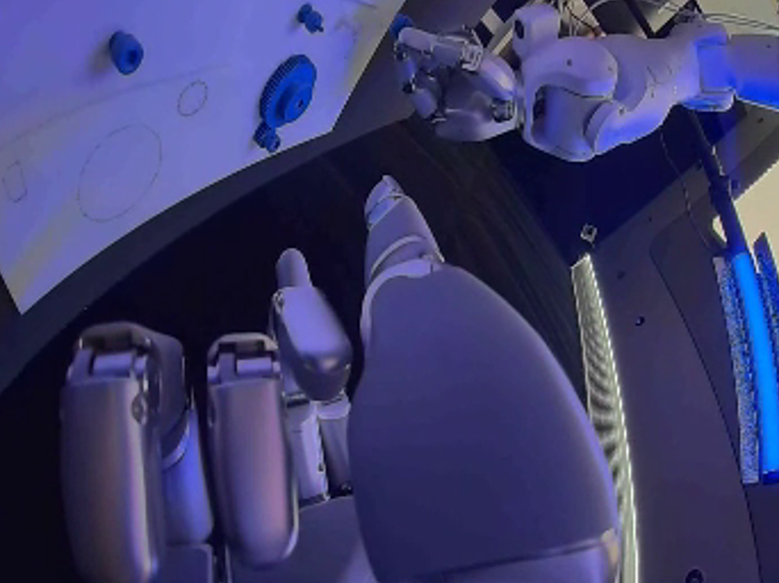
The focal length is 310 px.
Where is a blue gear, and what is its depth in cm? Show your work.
Position in the image: (288, 92)
Opposite edges: (262, 145), (306, 57)
Size in the image = √((306 - 262)² + (145 - 57)²) = 98 px
Real size ≈ 7.7 cm
Depth = focal length · real size / size in the image = 310 · 7.7 / 98 = 24.4 cm
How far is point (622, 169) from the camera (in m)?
2.129
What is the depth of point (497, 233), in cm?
170.2
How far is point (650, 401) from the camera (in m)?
1.261
